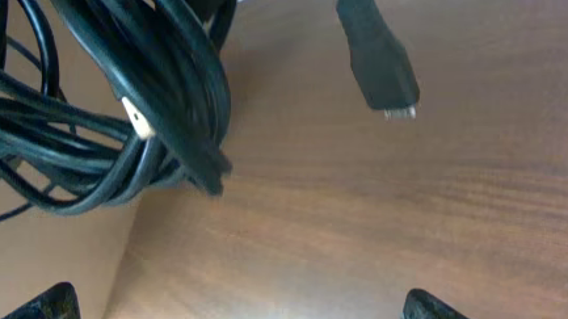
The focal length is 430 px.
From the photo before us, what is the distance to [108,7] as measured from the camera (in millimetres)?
109

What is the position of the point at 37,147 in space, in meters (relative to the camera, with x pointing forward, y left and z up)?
(0.137, 0.084, 0.004)

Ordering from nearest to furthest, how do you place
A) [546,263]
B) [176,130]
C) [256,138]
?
[176,130], [546,263], [256,138]

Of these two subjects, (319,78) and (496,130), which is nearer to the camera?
(496,130)

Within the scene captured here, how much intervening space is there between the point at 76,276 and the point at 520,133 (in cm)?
92.5

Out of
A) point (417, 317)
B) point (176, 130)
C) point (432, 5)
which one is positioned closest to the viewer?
point (417, 317)

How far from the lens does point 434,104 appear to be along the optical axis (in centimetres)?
50.9

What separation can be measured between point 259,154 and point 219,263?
0.20 meters

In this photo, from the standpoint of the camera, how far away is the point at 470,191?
17.52 inches

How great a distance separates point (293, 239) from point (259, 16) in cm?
51.2

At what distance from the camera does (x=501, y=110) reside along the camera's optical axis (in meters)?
0.45

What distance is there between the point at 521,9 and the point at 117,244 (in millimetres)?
922

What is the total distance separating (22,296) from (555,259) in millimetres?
964

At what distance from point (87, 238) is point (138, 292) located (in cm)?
19.2

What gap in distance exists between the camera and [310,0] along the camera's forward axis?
0.77m

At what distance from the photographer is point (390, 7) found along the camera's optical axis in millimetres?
618

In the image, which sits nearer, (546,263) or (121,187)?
(121,187)

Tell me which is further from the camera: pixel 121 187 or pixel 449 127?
pixel 449 127

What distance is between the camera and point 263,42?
2.774 ft

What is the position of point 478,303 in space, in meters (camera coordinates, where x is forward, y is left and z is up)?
(0.404, -0.175, -0.131)

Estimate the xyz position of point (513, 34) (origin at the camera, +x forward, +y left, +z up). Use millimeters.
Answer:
(467, -239, 131)

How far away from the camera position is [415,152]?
50.6 centimetres

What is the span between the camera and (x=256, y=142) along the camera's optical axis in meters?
0.75
